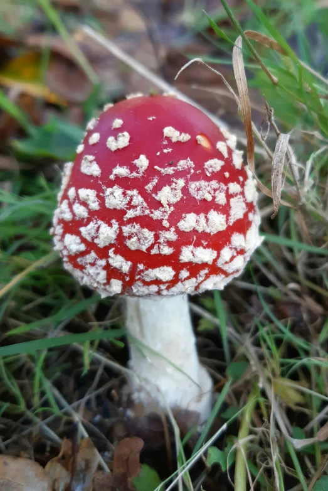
| extra depth of the twig at (146, 72) over the mushroom at (158, 232) (inches) | 3.9 |
| the dry grass blade at (247, 111) z distance from camera (inches) | 6.6 |
| the surface at (175, 336) farther than the surface at (103, 161) by (inches) | 1.3 |
| the surface at (161, 112) camera distance (inches) | 6.8 |
| lens-to-surface at (114, 235) distance (inches) | 6.4 |
| the twig at (146, 72) to the surface at (103, 161) straight line (inches) | 4.4 |
